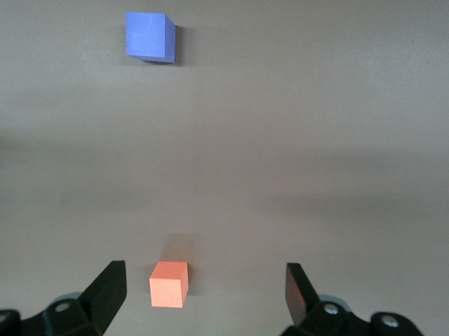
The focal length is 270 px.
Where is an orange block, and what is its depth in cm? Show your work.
Position in the image: (169, 283)
Opposite edges: (169, 261), (169, 307)
Span in pixels = 307 - 261 = 46 px
Real span ≈ 8.6 cm
Distance from the camera = focal length · real span / span in pixels = 270 · 8.6 / 46 = 50.5 cm
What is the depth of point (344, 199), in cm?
50.7
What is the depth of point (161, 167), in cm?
51.3
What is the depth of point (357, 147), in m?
0.482
